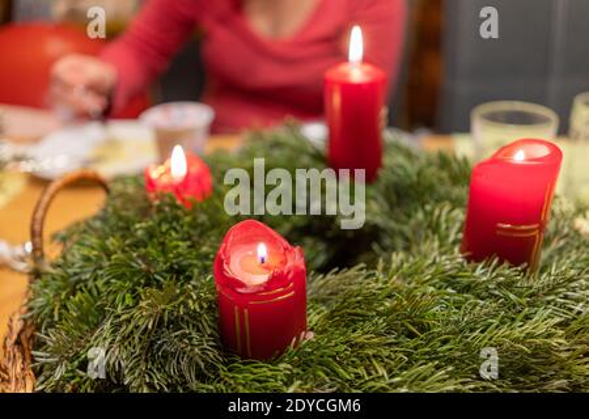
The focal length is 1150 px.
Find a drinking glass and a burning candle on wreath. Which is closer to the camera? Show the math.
Drinking glass: at (509, 125), depth: about 115.3 cm
Burning candle on wreath: at (355, 111), depth: about 98.3 cm
Comparison: 98.3 < 115.3
Closer: burning candle on wreath
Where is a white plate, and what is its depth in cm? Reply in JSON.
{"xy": [96, 149], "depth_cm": 130.5}
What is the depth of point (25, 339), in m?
0.88
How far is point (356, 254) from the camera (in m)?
1.01
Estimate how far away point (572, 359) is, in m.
0.81
